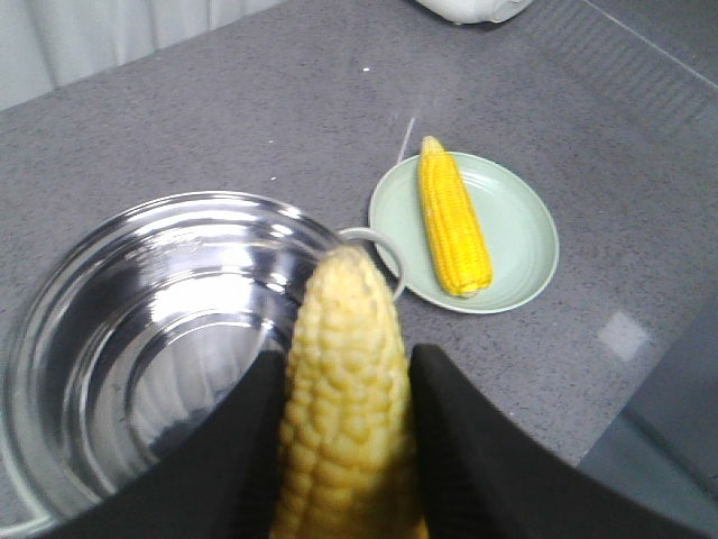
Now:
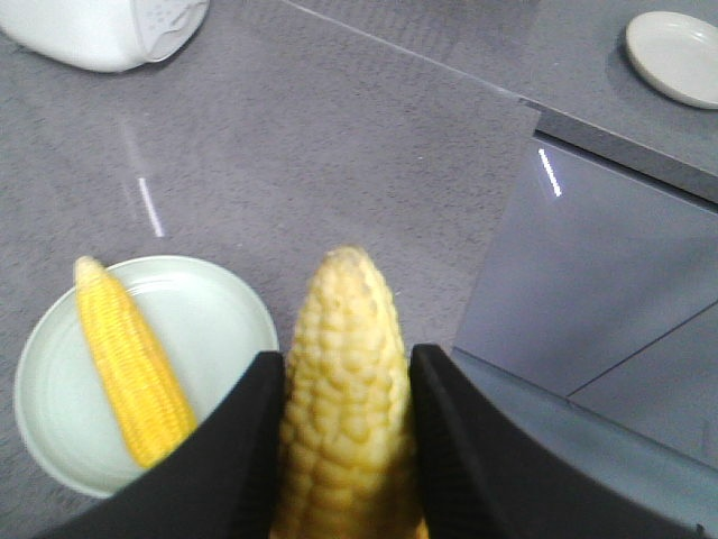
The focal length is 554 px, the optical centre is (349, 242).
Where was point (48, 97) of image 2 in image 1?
[403, 27]
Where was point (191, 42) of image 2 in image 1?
[514, 17]
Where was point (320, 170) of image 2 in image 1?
[604, 141]
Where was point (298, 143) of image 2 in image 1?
[589, 116]
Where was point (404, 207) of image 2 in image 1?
[673, 193]
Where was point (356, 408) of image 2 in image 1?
moved
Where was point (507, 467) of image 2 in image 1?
on the gripper
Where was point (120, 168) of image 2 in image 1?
[447, 92]
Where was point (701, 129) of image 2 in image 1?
out of view
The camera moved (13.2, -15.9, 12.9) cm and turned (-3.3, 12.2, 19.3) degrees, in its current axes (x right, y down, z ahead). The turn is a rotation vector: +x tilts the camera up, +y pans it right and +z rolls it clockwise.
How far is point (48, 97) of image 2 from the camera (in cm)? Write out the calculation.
In image 1: (403, 27)
Lens distortion: small
Without the rotation = (403, 27) rotated by (3.3, -12.2, -19.3) degrees = (204, 0)
Shift in x = 204 − 48 = 156 px
Pixels from centre = 204 − 349 = -145 px
Depth = (focal length × move right − pixels from centre × move ahead) ÷ shift = (554 × 13.2 − (-145) × 12.9) ÷ 156 = (7312.8 − (-1870.5)) ÷ 156 = 9183.3 ÷ 156 = 58.9 cm
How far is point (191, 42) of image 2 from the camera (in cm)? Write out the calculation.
In image 1: (514, 17)
Lens distortion: small
Without the rotation = (514, 17) rotated by (3.3, -12.2, -19.3) degrees = (308, -37)
Shift in x = 308 − 191 = 117 px
Pixels from centre = 308 − 349 = -41 px
Depth = (focal length × move right − pixels from centre × move ahead) ÷ shift = (554 × 13.2 − (-41) × 12.9) ÷ 117 = (7312.8 − (-528.9)) ÷ 117 = 7841.7 ÷ 117 = 67.0 cm
